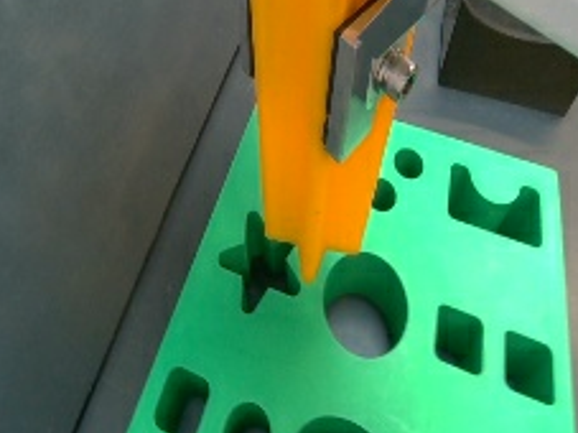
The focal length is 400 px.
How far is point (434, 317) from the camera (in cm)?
24.3
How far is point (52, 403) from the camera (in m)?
0.254
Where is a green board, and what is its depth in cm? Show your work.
Location: (459, 263)
Edges: (176, 308), (566, 308)
Size in pixels = 566 - 176 = 390 px
Real size ≈ 24.1 cm
Depth = focal length * real size / size in pixels = 400 * 24.1 / 390 = 24.7 cm
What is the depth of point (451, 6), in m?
0.419
